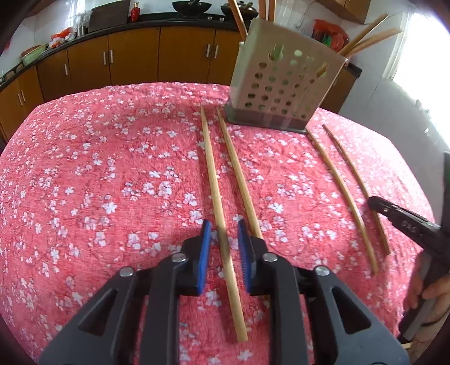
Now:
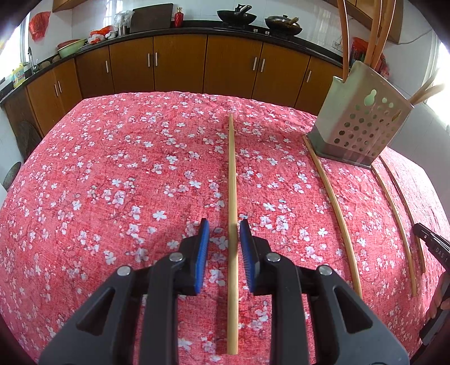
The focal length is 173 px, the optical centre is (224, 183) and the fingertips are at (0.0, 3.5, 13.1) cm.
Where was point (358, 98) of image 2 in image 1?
[259, 55]
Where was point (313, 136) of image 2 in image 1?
[227, 106]
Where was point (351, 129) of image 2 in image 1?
[262, 90]
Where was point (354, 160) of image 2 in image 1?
[278, 124]
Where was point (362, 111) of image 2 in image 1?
[269, 68]
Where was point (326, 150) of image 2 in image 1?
[238, 116]
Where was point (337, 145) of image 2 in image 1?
[249, 110]
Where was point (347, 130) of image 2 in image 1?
[258, 91]
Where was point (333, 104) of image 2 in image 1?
[239, 69]
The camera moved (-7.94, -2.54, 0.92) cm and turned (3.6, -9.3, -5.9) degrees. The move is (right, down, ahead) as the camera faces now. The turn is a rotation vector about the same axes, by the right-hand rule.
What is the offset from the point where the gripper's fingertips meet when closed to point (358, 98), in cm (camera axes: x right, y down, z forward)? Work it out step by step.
Match in image 1: (259, 55)
Lens distortion: too large to triangulate
Depth ≈ 13.7 cm
Right of the camera ≈ 15.6 cm
Down from the camera ≈ -9.8 cm
From the fingertips = (right, down, depth) - fingertips = (15.6, -9.8, 13.7) - (0.0, 3.5, 13.1) = (15.6, -13.3, 0.6) cm
Between the fingers? no
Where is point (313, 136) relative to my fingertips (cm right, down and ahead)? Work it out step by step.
Match in image 1: (227, 106)
Lens distortion: too large to triangulate
Depth ≈ 22.8 cm
Right of the camera ≈ 13.3 cm
Down from the camera ≈ -7.0 cm
From the fingertips = (right, down, depth) - fingertips = (13.3, -7.0, 22.8) - (0.0, 3.5, 13.1) = (13.3, -10.5, 9.7) cm
Between the fingers? no
